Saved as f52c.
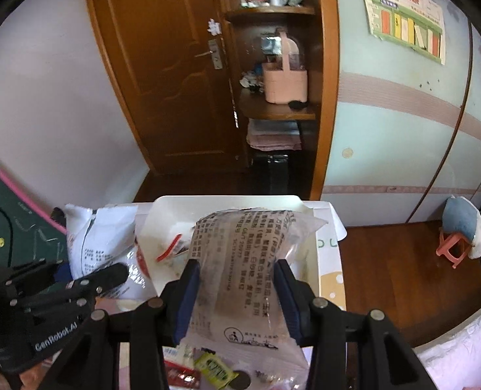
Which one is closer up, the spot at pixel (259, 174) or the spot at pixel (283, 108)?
The spot at pixel (283, 108)
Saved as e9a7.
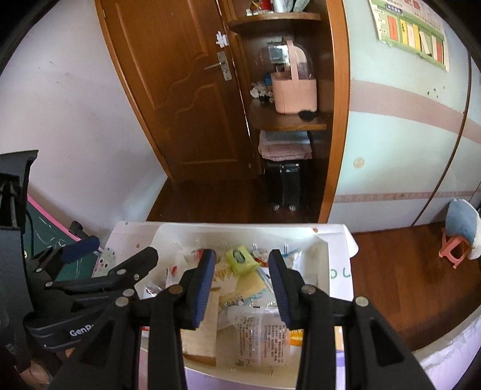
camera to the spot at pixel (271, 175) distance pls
1059 mm
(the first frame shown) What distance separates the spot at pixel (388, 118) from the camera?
598 mm
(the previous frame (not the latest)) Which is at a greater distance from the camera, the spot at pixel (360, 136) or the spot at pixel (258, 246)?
The spot at pixel (360, 136)
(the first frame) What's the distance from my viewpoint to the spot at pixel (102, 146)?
1104 mm
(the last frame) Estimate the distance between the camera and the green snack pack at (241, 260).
311 mm
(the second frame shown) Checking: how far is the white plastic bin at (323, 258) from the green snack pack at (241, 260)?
139 mm
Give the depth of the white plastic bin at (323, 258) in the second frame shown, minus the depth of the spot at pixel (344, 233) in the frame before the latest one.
-310 mm
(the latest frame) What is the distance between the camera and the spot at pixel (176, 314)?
64 mm
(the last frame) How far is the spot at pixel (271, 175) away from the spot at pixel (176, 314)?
1040 mm
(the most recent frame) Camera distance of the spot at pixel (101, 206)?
932 mm
